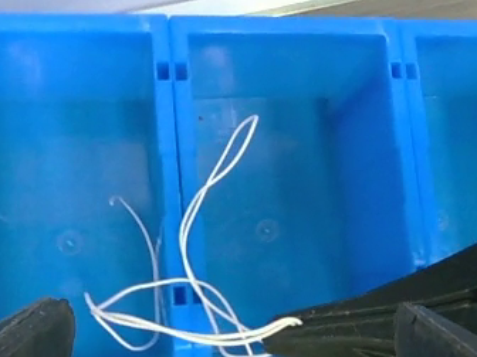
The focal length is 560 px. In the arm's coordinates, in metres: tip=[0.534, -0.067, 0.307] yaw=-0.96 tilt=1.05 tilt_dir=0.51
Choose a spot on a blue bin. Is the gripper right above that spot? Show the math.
Blue bin: at (37, 115)
Where the gripper would land: (184, 319)
Offset right in the image ≈ -0.106 m
Offset up in the image ≈ 0.155 m
Image right, in the arm's axes = (cos(yaw), sin(yaw)) = (cos(-0.96), sin(-0.96)) = (0.574, -0.819)
Image up, in the arm's axes = (-sin(yaw), cos(yaw)) = (0.819, 0.574)
Move = offset right · image right + offset up · image up = -0.106 · (0.574, -0.819) + 0.155 · (0.819, 0.574) = (0.066, 0.176) m
Target = tip + move = (0.534, -0.067) + (0.066, 0.176) = (0.600, 0.109) m
Distance to move = √(0.066² + 0.176²) = 0.188 m
Lined up (within 0.02 m)? 0.188 ≥ 0.02, so no
